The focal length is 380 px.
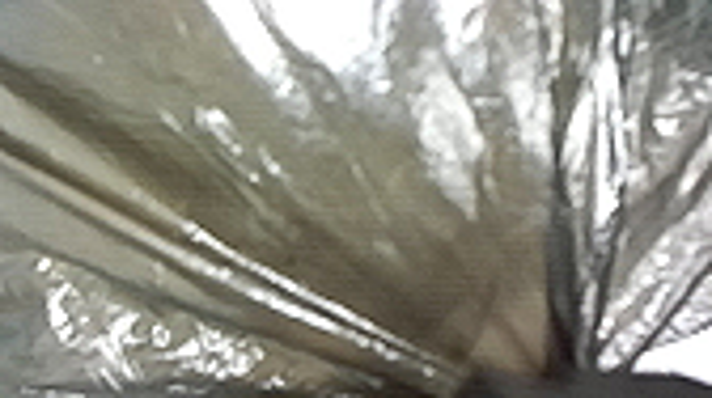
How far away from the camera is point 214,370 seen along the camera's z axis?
0.512ft

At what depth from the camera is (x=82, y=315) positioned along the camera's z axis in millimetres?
161

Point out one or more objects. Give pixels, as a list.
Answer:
- trash bag [349, 213]

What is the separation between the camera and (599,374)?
0.117 m
